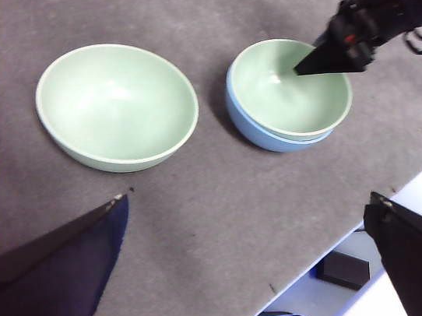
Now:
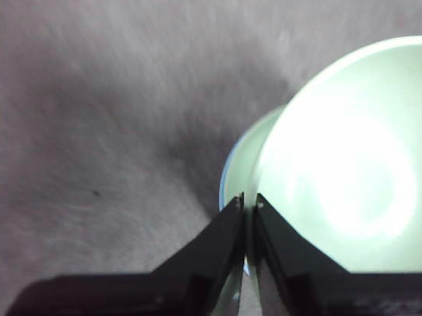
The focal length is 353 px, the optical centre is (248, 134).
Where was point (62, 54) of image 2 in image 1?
[122, 19]
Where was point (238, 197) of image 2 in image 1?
on the gripper
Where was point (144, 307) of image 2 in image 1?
on the gripper
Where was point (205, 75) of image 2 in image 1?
[212, 44]
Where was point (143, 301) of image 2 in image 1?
on the gripper
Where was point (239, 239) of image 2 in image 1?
on the gripper
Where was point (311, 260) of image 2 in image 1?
on the gripper
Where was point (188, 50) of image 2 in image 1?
[201, 29]
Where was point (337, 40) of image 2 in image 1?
[300, 40]
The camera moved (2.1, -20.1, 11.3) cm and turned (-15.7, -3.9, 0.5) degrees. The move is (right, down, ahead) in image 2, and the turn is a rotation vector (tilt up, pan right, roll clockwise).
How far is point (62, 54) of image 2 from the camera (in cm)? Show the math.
In image 1: (122, 19)
Lens distortion: small
With the camera's turn undone = (122, 19) rotated by (15.7, 3.9, -0.5) degrees = (132, -96)
Shift in y = -96 − 54 = -150 px
Pixels from centre = -96 − 134 = -230 px
Depth = (focal length × move down − pixels from centre × move ahead) / shift = (353 × (-20.1) − (-230) × 11.3) / (-150) = (-7095.3 − (-2599)) / (-150) = -4496.3 / (-150) = 30.0 cm
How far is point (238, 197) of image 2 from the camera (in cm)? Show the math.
In image 1: it moves with the camera, so can't triangulate
Estimated depth ≈ 12.6 cm
